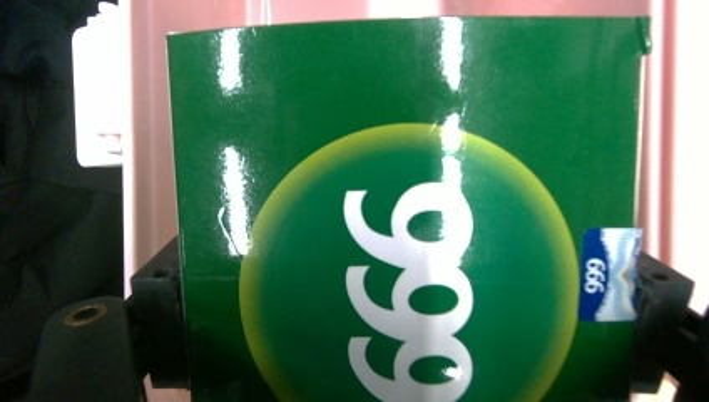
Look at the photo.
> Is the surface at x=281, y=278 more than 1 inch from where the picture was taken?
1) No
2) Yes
2
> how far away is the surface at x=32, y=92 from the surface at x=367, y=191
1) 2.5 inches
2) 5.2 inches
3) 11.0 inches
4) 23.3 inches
3
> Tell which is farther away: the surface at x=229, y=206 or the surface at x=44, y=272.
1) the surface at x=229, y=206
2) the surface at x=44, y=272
2
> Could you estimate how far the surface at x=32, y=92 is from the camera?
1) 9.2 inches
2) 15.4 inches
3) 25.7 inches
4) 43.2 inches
1
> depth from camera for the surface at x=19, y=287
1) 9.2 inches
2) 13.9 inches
1
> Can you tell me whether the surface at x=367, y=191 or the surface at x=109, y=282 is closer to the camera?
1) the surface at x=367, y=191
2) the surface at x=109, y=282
1
